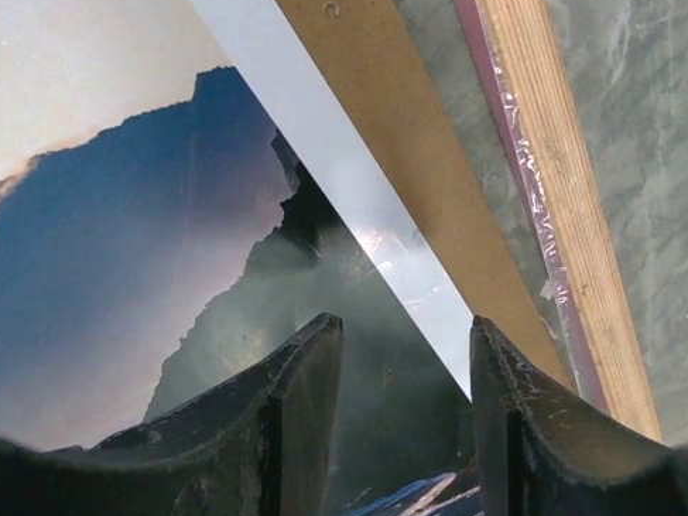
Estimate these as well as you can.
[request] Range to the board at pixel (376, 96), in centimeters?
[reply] approximately 15.2 centimeters
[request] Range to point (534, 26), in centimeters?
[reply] approximately 13.2 centimeters
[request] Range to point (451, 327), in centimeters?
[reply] approximately 18.8 centimeters
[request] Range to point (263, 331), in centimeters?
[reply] approximately 18.0 centimeters
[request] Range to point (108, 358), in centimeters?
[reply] approximately 17.7 centimeters
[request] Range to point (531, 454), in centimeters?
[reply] approximately 6.8 centimeters
